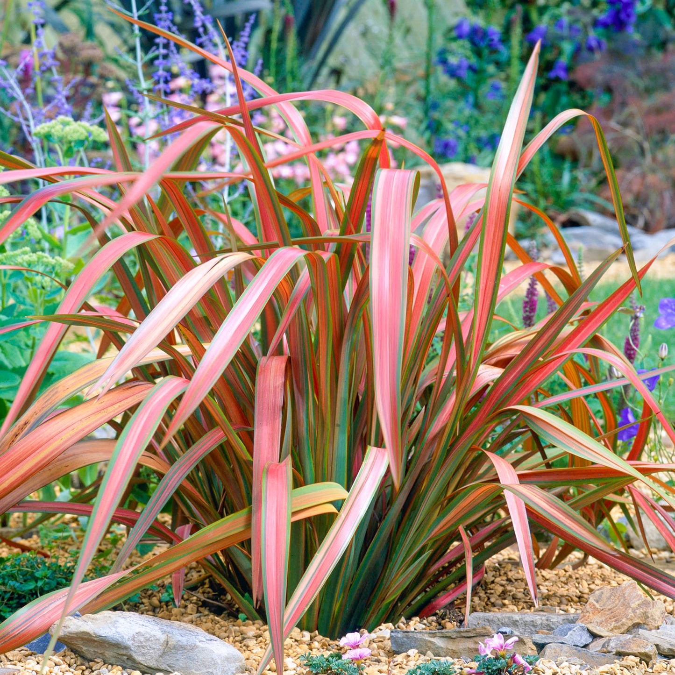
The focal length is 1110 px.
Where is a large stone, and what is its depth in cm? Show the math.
Position in the image: (450, 641)
Endpoints: (389, 638), (534, 645)
Apparent span = sqrt((534 - 389)^2 + (645 - 638)^2) = 145 px
Actual span: about 20.5 cm
Distance from the camera = focal length * actual span / apparent span = 1110 * 20.5 / 145 = 156.9 cm
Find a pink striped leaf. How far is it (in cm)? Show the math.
Position in the image: (500, 209)
Endpoints: (460, 397), (536, 46)
Apparent span = sqrt((536 - 460)^2 + (397 - 46)^2) = 359 px
Actual span: about 48.2 cm
Distance from the camera = focal length * actual span / apparent span = 1110 * 48.2 / 359 = 149.0 cm
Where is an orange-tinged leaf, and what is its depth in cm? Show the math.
Position in the image: (389, 301)
Endpoints: (392, 168), (395, 485)
Apparent span = sqrt((395 - 392)^2 + (485 - 168)^2) = 317 px
Actual span: about 37.1 cm
Distance from the camera = focal length * actual span / apparent span = 1110 * 37.1 / 317 = 129.9 cm
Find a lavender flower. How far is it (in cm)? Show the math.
Position in the image: (633, 333)
Endpoints: (629, 361), (635, 301)
Apparent span = sqrt((635 - 629)^2 + (361 - 301)^2) = 60 px
Actual span: about 11.7 cm
Distance from the camera = focal length * actual span / apparent span = 1110 * 11.7 / 60 = 216.4 cm
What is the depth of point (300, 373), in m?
1.62
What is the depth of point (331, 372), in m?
1.57
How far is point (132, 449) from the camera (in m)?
1.33
